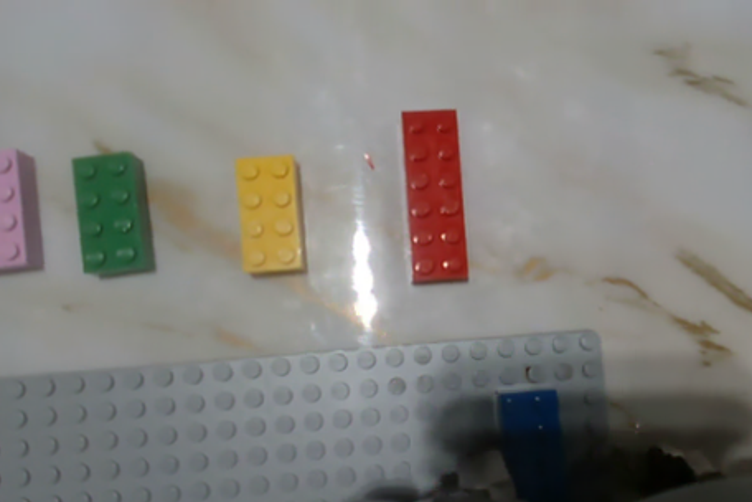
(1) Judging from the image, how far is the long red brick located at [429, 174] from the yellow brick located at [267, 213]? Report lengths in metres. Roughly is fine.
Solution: Around 0.05 metres.
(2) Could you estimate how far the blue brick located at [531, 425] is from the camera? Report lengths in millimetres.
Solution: Around 207 millimetres.
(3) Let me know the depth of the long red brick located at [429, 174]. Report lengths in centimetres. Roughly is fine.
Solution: Around 21 centimetres.
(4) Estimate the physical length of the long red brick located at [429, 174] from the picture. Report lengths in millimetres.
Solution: Around 49 millimetres.
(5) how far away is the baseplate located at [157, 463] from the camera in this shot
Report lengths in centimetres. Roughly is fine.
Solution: Around 21 centimetres.
